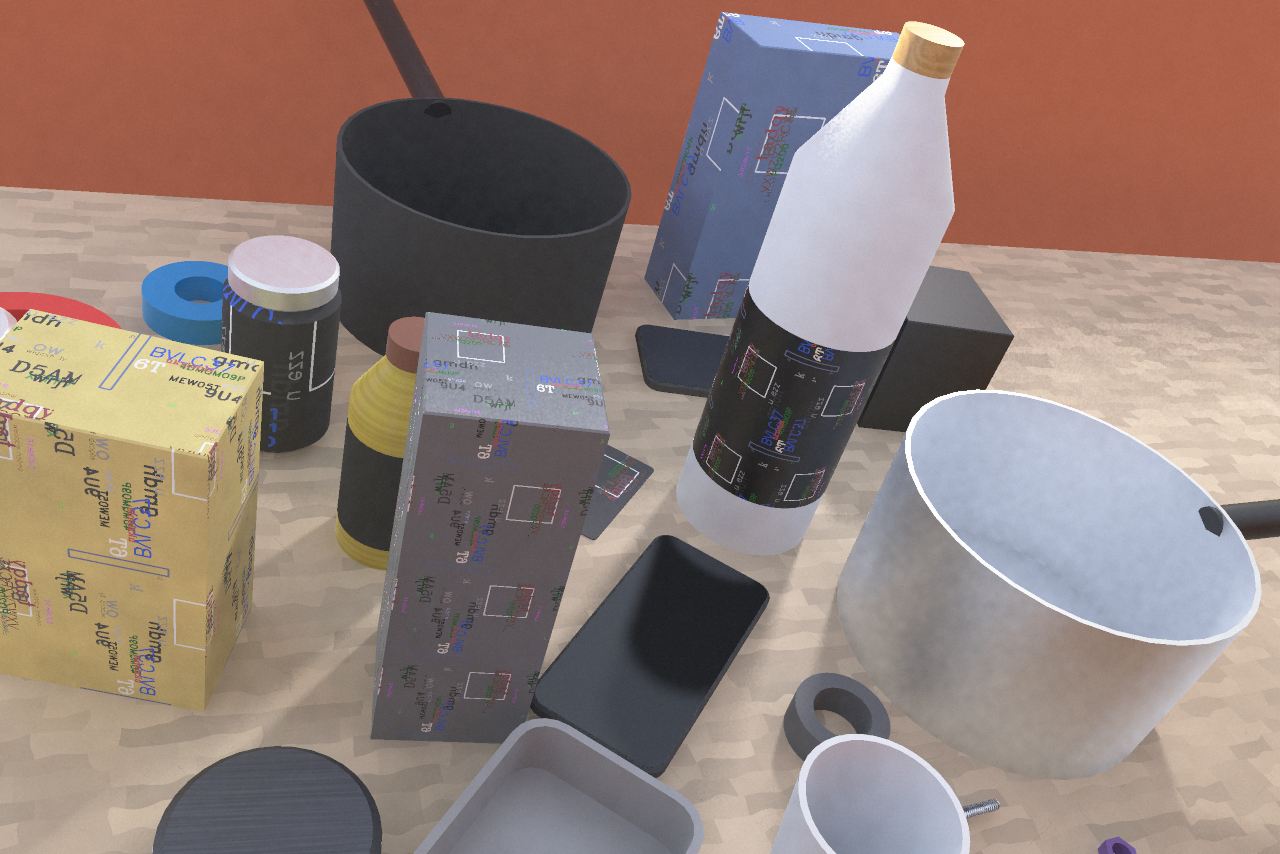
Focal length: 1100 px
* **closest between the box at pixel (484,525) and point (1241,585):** the box at pixel (484,525)
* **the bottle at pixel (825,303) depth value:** 57cm
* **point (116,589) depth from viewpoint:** 45cm
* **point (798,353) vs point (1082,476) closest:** point (798,353)
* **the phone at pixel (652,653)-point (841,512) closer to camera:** the phone at pixel (652,653)
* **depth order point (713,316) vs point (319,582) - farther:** point (713,316)
